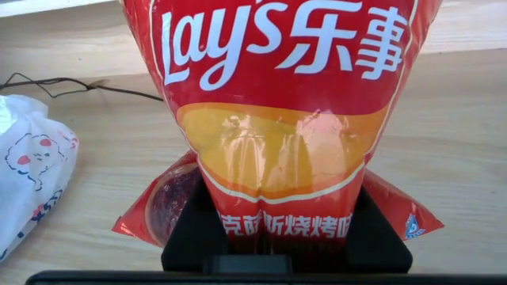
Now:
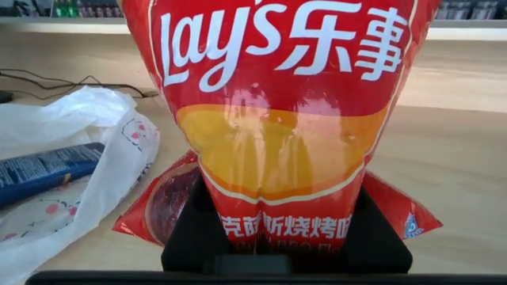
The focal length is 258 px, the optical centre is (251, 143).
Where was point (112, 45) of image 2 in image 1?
[33, 30]
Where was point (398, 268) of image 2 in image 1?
on the gripper
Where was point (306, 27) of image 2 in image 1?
moved
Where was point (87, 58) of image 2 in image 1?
[14, 50]
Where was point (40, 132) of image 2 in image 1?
out of view
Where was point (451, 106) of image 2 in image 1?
[476, 45]
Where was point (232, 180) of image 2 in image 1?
moved
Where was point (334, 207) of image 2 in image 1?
on the gripper
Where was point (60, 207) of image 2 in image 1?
out of view
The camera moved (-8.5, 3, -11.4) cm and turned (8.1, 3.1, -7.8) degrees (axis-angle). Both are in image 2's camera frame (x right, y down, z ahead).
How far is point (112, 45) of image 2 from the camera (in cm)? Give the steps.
Match in image 1: (33, 30)
Lens distortion: small
Without the rotation = (33, 30) rotated by (-8.1, -3.1, 7.8) degrees = (37, 39)
Shift in x = 37 - 112 = -75 px
Pixels from centre = 37 - 251 = -214 px
Depth = (focal length * move right - pixels from centre * move ahead) / shift = (258 * (-8.5) - (-214) * (-11.4)) / (-75) = (-2193 - 2439.6) / (-75) = -4632.6 / (-75) = 61.8 cm
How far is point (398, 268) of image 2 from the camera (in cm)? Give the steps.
Match in image 1: it moves with the camera, so can't triangulate
Depth by eye ~ 6.5 cm
